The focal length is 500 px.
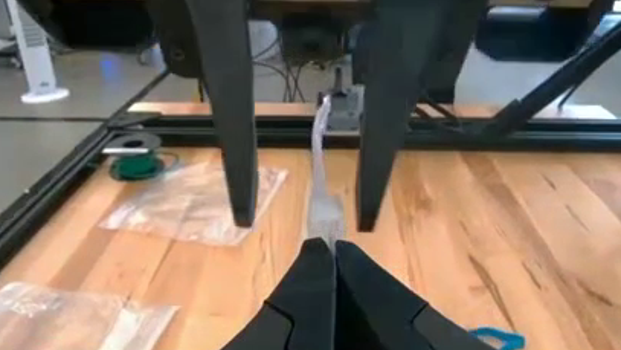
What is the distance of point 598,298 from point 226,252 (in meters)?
0.312

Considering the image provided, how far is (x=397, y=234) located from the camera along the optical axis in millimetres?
481

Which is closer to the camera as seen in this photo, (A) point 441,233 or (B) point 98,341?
(B) point 98,341

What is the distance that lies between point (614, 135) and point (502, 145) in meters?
0.143

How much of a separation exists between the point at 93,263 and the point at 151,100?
284.2 cm

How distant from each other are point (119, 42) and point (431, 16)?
0.109m

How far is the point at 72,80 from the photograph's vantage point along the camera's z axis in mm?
3502

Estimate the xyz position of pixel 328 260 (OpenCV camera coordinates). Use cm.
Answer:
(0.3, 1.6, 9.4)

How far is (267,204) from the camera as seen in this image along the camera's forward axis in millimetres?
530

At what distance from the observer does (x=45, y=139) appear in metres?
2.526

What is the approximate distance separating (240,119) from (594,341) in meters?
0.340

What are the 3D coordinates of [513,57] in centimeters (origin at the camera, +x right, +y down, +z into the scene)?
(7.1, -4.1, 17.7)

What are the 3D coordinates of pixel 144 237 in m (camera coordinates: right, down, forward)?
(-0.162, 0.061, 0.473)

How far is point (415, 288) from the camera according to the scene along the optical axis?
0.412m

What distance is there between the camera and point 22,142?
250.5cm

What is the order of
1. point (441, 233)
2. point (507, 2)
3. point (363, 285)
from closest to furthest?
1. point (363, 285)
2. point (507, 2)
3. point (441, 233)

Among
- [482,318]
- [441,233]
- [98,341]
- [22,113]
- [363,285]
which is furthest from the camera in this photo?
[22,113]

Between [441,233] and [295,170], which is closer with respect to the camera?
[441,233]

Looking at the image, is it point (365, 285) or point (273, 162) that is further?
point (273, 162)

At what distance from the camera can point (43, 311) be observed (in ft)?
1.244

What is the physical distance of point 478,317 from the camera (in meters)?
0.381

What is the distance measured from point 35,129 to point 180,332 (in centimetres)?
272.5

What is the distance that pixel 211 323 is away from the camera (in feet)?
1.220
